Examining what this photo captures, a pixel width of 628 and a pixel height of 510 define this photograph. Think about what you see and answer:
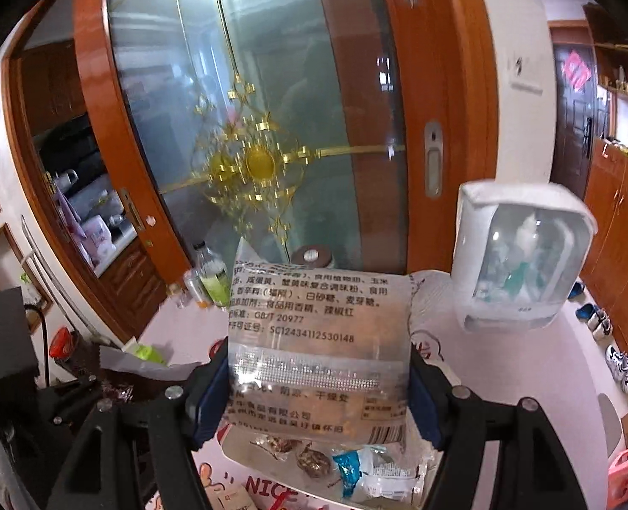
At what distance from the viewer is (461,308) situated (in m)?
0.425

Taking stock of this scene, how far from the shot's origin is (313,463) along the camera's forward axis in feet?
0.946

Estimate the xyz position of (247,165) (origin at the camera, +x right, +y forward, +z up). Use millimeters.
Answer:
(-140, 509, 190)

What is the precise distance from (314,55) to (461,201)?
1.218ft

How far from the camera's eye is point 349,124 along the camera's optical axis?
1.450 ft

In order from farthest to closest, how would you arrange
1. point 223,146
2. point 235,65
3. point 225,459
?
point 223,146
point 235,65
point 225,459

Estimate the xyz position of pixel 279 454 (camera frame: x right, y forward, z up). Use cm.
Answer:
(-5.7, 32.4, -31.9)

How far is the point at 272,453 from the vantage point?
0.327m

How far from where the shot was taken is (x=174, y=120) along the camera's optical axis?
46.1 centimetres

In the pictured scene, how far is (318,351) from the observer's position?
0.287ft

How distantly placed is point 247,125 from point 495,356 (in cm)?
66.3

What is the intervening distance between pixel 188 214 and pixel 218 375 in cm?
62.5

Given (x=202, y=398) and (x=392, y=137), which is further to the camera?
(x=392, y=137)

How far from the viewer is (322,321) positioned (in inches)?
3.64

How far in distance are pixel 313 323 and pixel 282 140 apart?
0.456m

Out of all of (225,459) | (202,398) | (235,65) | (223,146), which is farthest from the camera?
(223,146)

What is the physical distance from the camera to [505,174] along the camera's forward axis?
1.277ft

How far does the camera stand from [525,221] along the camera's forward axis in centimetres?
32.1

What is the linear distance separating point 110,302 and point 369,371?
1443mm

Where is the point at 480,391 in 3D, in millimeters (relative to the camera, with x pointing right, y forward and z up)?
(296, 340, -236)

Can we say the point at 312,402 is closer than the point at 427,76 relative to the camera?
Yes

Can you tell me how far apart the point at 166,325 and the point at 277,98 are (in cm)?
63.2

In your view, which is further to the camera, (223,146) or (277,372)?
(223,146)
